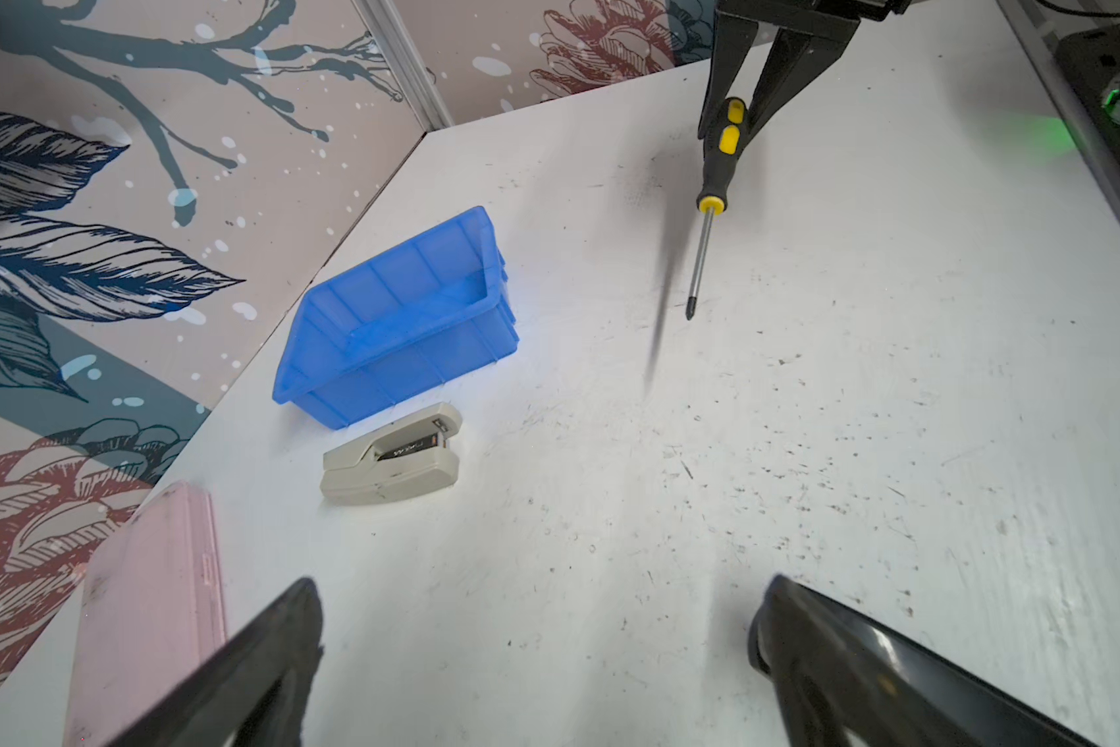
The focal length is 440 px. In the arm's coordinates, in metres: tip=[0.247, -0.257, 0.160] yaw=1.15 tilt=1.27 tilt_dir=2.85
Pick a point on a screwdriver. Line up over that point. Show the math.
Screwdriver: at (726, 139)
Spot straight below the gripper: (666, 703)
Gap right in the image ≈ 0.109 m
Gap up in the image ≈ 0.248 m
Image right, in the arm's axes = (cos(yaw), sin(yaw)) = (cos(1.15), sin(1.15)) = (0.408, 0.913)
Image up, in the arm's axes = (-sin(yaw), cos(yaw)) = (-0.913, 0.408)
Move = gap right × image right + gap up × image up = 0.109 × (0.408, 0.913) + 0.248 × (-0.913, 0.408) = (-0.182, 0.201) m
Target = tip + move = (0.247, -0.257) + (-0.182, 0.201) = (0.065, -0.056) m
Distance to move = √((-0.182)² + 0.201²) = 0.271 m
Lined up before moving (within 0.02 m)? 0.271 ≥ 0.02, so no
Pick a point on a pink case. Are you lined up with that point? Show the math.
Pink case: at (151, 619)
Spot straight below the gripper: (666, 703)
Gap right in the image ≈ -0.323 m
Gap up in the image ≈ 0.057 m
Image right, in the arm's axes = (cos(yaw), sin(yaw)) = (cos(1.15), sin(1.15)) = (0.408, 0.913)
Image up, in the arm's axes = (-sin(yaw), cos(yaw)) = (-0.913, 0.408)
Move = gap right × image right + gap up × image up = -0.323 × (0.408, 0.913) + 0.057 × (-0.913, 0.408) = (-0.184, -0.272) m
Target = tip + move = (0.247, -0.257) + (-0.184, -0.272) = (0.063, -0.529) m
Distance to move = √((-0.184)² + (-0.272)²) = 0.328 m
Lined up (within 0.02 m)? 0.328 ≥ 0.02, so no
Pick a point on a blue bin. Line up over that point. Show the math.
Blue bin: at (357, 363)
Spot straight below the gripper: (666, 703)
Gap right in the image ≈ -0.174 m
Gap up in the image ≈ 0.193 m
Image right, in the arm's axes = (cos(yaw), sin(yaw)) = (cos(1.15), sin(1.15)) = (0.408, 0.913)
Image up, in the arm's axes = (-sin(yaw), cos(yaw)) = (-0.913, 0.408)
Move = gap right × image right + gap up × image up = -0.174 × (0.408, 0.913) + 0.193 × (-0.913, 0.408) = (-0.247, -0.080) m
Target = tip + move = (0.247, -0.257) + (-0.247, -0.080) = (0.000, -0.337) m
Distance to move = √((-0.247)² + (-0.080)²) = 0.260 m
Lined up before moving (within 0.02 m)? 0.260 ≥ 0.02, so no
